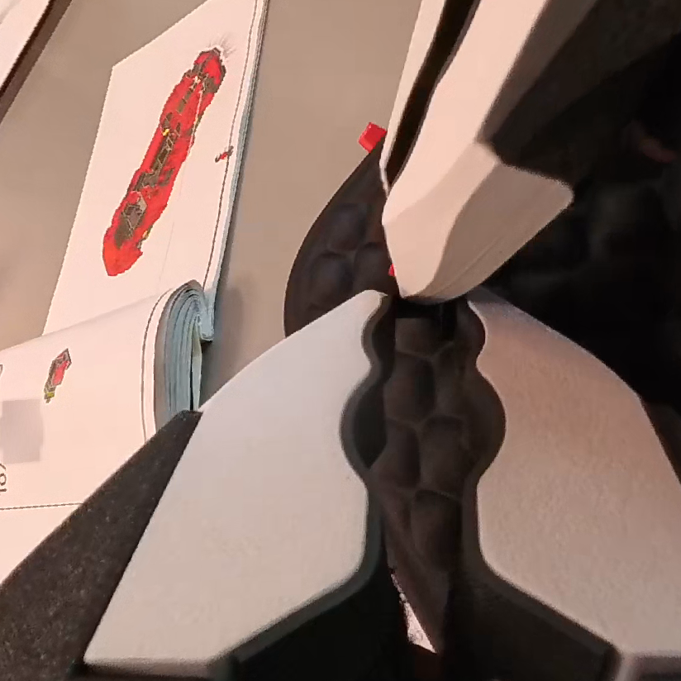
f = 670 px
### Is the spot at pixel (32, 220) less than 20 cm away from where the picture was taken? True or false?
false

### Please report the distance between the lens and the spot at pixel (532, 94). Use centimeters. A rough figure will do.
7 cm

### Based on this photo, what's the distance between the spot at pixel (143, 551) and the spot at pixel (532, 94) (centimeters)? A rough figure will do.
7 cm

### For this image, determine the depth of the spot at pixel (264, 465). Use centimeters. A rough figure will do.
9 cm

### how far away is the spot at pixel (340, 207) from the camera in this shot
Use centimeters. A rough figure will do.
19 cm

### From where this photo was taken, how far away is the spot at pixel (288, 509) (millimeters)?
81 mm

